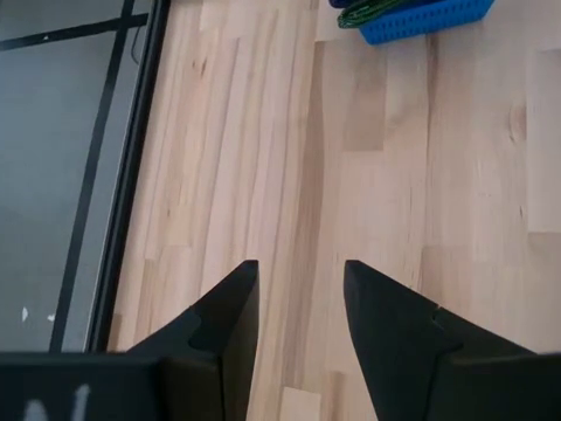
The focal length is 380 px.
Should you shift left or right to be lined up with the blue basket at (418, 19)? right
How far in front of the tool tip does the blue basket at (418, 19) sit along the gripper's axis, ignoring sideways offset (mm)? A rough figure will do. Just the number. 351
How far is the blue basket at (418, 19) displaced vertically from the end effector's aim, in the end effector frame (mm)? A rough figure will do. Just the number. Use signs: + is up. 114
